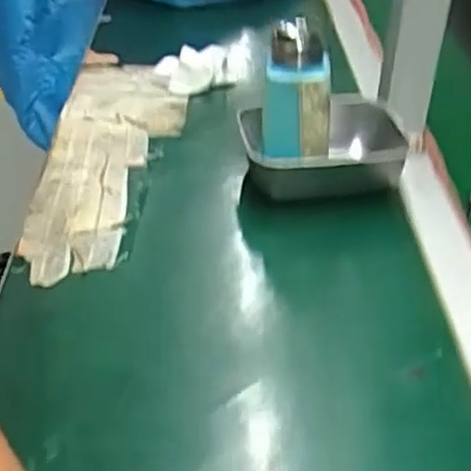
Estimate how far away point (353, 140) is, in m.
0.571
